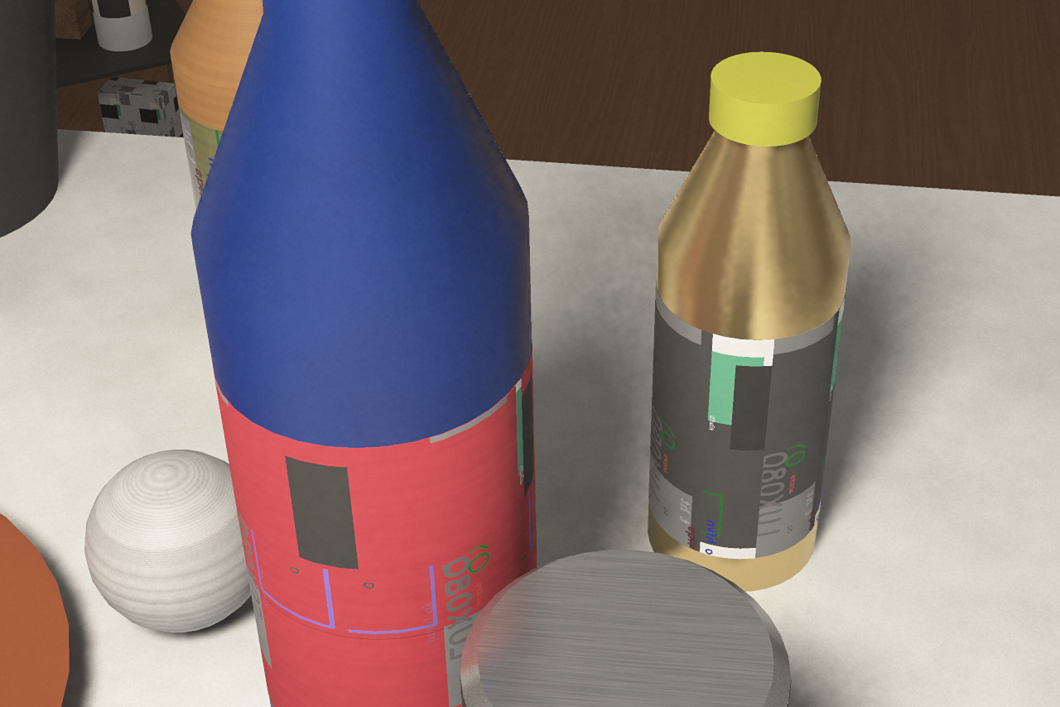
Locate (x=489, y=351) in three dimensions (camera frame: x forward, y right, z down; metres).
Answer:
(0.368, -0.009, 0.000)

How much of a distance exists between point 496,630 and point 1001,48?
218.5 cm

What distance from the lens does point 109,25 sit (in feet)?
6.000

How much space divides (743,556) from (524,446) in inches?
5.94

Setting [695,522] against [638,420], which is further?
[638,420]

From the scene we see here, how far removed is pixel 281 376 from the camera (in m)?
0.360

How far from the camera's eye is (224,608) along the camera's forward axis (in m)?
0.509

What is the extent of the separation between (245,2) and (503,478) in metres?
0.236

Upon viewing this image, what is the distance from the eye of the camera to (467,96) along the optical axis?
359 mm

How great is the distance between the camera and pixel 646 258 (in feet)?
2.266

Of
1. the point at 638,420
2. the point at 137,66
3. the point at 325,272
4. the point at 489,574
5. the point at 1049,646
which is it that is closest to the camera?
the point at 325,272

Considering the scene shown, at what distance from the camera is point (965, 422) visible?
60.3 centimetres

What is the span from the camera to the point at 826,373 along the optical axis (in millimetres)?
498

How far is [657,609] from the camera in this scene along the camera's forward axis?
382mm

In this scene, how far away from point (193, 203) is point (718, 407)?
0.323 metres

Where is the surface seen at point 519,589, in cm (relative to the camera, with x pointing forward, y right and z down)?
(38.8, -0.2, 5.5)

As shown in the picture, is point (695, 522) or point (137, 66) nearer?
point (695, 522)

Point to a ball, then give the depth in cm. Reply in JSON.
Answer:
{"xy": [169, 542], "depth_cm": 49.3}
